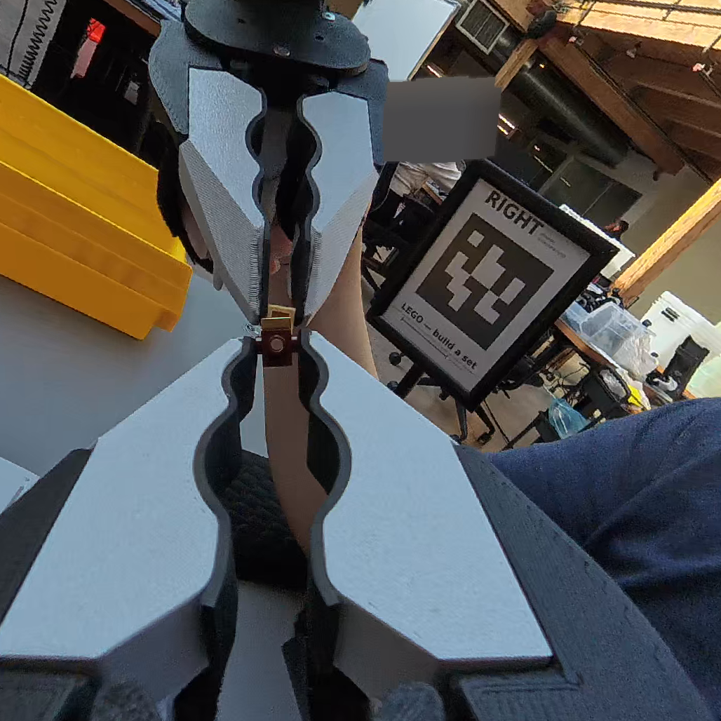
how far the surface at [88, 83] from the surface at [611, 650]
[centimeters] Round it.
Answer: 273 cm.
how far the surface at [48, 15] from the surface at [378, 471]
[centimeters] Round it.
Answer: 292 cm.
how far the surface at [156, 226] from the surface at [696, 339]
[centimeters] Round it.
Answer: 385 cm.
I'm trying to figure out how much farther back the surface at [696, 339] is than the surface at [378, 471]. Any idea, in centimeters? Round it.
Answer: 371 cm.
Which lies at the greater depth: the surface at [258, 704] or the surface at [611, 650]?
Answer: The surface at [258, 704].
